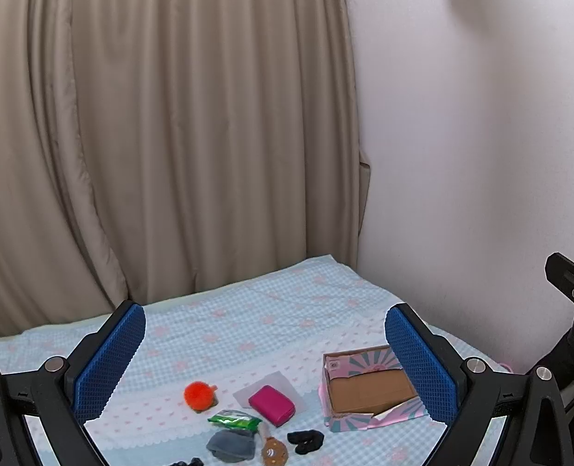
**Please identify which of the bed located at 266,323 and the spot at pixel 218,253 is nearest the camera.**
the bed located at 266,323

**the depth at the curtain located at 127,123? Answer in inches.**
about 30.9 inches

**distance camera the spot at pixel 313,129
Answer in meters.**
about 1.097 meters

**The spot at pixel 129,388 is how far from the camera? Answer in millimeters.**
about 633 millimeters

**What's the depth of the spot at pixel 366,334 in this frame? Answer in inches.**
about 33.5 inches

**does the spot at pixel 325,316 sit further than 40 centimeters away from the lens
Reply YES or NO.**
YES

